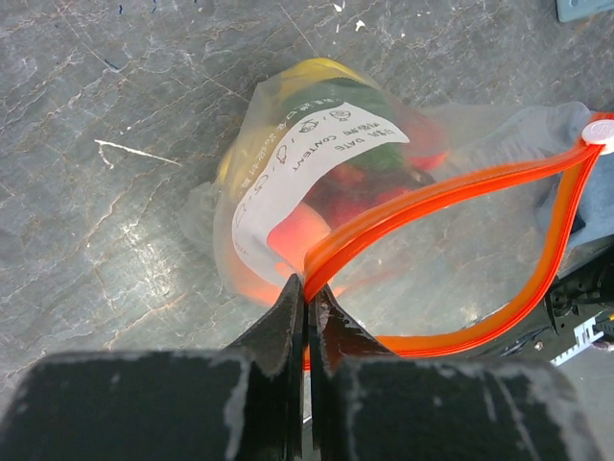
1. camera to pixel 436,294 distance pls
Tell me briefly.
I'd estimate 0.424 m.
2. camera to pixel 136,361 distance pls
Tell me briefly.
Close to 0.033 m.
3. Pixel 136,361 is how far from pixel 524,31? Tell me briefly.
About 0.498 m apart.
4. Report the depth value at pixel 524,31. Tell me briefly.
Close to 0.402 m.
5. How far does the camera sit from pixel 239,84? Tell me briefly.
Pixel 239,84 sits about 0.325 m away.
6. Tell me the distance between the camera and pixel 459,227. Tell me briefly.
Maybe 0.418 m.
7. What's the depth to pixel 130,166? Tell me briefly.
Around 0.310 m.
